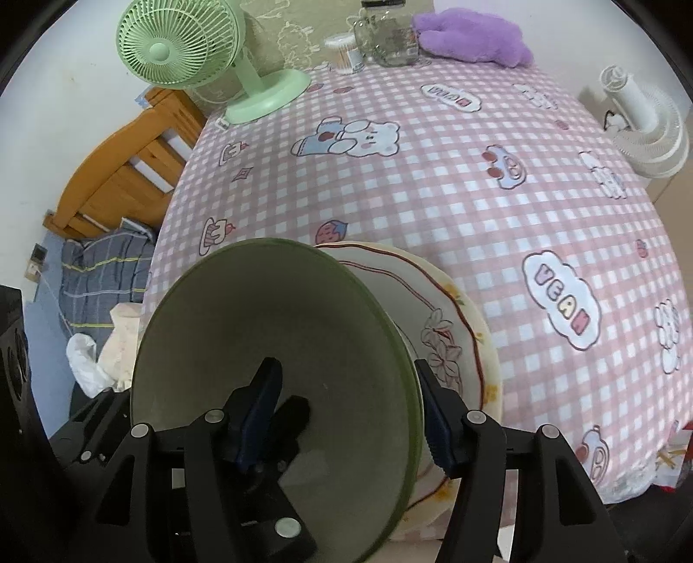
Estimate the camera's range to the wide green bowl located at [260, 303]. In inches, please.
approx. 4.5 inches

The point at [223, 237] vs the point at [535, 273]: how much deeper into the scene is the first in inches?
approx. 3.8 inches

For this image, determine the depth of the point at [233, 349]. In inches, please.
approx. 4.9 inches

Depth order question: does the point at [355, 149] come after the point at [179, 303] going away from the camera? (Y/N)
Y

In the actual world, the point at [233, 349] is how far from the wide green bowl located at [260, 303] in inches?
approx. 1.2 inches

